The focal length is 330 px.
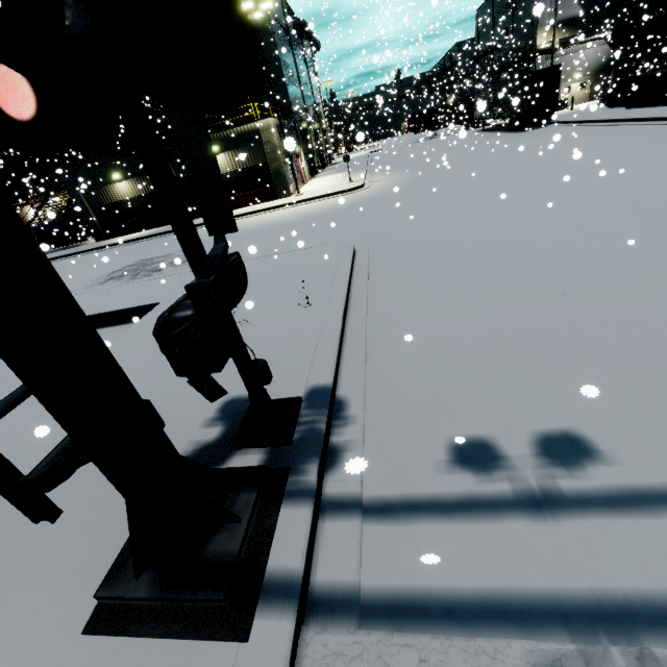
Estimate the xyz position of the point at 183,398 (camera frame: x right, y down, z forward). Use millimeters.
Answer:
(-2197, 957, 4898)

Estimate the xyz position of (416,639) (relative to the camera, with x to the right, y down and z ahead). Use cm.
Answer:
(55, 201, 220)

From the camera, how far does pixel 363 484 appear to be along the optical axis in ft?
11.0

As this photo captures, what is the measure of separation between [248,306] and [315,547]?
3.14 meters

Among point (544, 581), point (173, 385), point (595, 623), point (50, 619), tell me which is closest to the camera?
point (595, 623)

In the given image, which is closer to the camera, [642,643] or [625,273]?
[642,643]

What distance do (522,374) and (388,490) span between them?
2264 millimetres

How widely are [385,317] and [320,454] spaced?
10.9ft

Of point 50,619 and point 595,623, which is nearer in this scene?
point 595,623

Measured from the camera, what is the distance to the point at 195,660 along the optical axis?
2225 millimetres

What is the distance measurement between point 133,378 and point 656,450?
22.7 ft

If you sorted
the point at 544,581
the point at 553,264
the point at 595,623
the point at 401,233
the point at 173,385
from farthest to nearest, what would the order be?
the point at 401,233 > the point at 553,264 > the point at 173,385 > the point at 544,581 > the point at 595,623

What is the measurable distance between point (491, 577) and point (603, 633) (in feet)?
2.14

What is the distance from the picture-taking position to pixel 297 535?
2760 millimetres

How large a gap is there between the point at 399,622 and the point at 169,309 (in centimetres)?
309

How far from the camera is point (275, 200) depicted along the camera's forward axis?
23734 millimetres

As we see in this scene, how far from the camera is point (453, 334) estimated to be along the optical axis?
5.22 meters

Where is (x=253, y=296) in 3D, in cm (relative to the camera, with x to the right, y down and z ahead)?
(-190, -88, 795)

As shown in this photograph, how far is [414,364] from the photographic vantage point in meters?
4.80

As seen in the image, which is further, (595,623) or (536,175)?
(536,175)

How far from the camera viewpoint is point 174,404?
481cm

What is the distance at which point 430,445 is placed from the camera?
356cm

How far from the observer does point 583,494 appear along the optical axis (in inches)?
111
